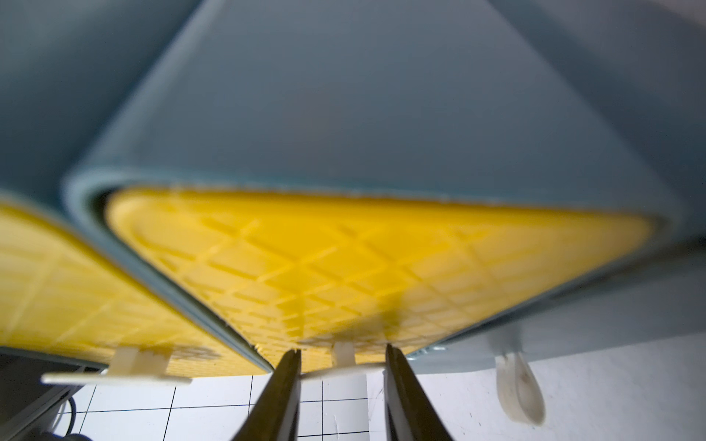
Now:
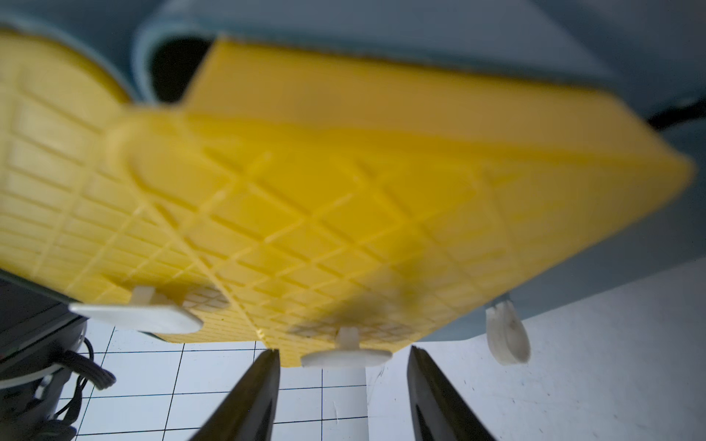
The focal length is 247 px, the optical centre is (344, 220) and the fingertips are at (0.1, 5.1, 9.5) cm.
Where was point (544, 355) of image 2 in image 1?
[557, 401]
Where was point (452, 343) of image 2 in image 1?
[457, 374]
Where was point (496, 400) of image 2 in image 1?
[505, 440]
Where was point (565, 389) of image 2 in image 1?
out of view
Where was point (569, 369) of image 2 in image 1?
[586, 421]
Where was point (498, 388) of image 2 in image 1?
[508, 428]
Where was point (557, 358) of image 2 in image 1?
[573, 406]
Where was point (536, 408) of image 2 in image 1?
out of view
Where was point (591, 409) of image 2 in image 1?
out of view
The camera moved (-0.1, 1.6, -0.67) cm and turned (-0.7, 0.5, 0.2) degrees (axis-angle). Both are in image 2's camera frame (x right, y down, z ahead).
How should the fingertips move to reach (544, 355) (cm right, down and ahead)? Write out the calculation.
Same point in image 1: (557, 401)
Lens distortion: small
Without the rotation = (557, 401) rotated by (0.7, -0.5, -0.2) degrees = (552, 394)
Disparity in y = 394 − 355 = 39 px
Pixels from centre = 394 − 220 = 174 px
Depth = (focal length × move down − pixels from centre × move ahead) ÷ disparity = (247 × 1.6 − 174 × (-0.67)) ÷ 39 = (395.2 − (-116.58)) ÷ 39 = 511.78 ÷ 39 = 13.1 cm
Right of the camera ≈ 10.7 cm
Down from the camera ≈ 6.7 cm
Offset = (right, down, depth) − fingertips = (10.7, 6.7, 13.1) − (0.1, 5.1, 9.5) = (10.6, 1.6, 3.6) cm
Would the fingertips close on that exact spot? no
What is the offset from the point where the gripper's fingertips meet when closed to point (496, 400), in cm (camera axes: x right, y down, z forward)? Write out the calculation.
Same point in image 1: (505, 440)
Lens distortion: small
Without the rotation = (505, 440) rotated by (0.7, -0.5, -0.2) degrees = (501, 433)
Disparity in y = 433 − 400 = 33 px
Pixels from centre = 433 − 220 = 213 px
Depth = (focal length × move down − pixels from centre × move ahead) ÷ disparity = (247 × 1.6 − 213 × (-0.67)) ÷ 33 = (395.2 − (-142.71)) ÷ 33 = 537.91 ÷ 33 = 16.3 cm
Right of the camera ≈ 10.1 cm
Down from the camera ≈ 11.1 cm
Offset = (right, down, depth) − fingertips = (10.1, 11.1, 16.3) − (0.1, 5.1, 9.5) = (10.0, 6.0, 6.8) cm
Would the fingertips close on that exact spot? no
